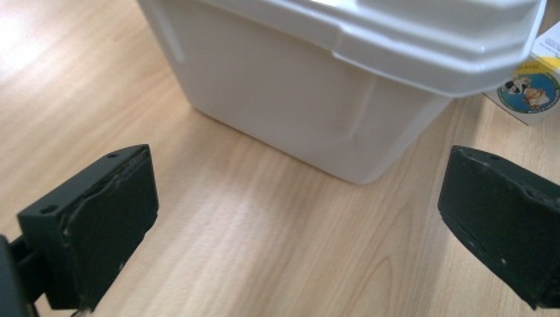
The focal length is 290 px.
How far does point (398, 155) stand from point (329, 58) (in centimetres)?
7.2

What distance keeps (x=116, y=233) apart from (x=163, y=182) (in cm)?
14.5

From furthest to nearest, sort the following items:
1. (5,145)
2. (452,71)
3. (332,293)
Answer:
1. (5,145)
2. (332,293)
3. (452,71)

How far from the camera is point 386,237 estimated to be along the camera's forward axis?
0.19 metres

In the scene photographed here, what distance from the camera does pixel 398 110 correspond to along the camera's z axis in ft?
0.41

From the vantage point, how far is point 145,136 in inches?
8.78

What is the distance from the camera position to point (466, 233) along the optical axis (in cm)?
7.4

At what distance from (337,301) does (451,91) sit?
0.14 m

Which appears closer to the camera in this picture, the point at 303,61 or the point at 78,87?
the point at 303,61

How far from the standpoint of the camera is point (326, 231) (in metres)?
0.19

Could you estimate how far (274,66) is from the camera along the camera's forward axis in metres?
0.14

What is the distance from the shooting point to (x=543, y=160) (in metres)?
0.22

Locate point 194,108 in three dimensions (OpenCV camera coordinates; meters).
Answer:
(-0.070, -0.041, 0.235)

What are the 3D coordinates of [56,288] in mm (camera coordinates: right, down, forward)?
(-45, 26, 57)

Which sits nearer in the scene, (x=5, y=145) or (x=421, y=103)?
(x=421, y=103)

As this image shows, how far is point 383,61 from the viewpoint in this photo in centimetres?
10.1

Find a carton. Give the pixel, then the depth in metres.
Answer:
(535, 85), 0.204 metres
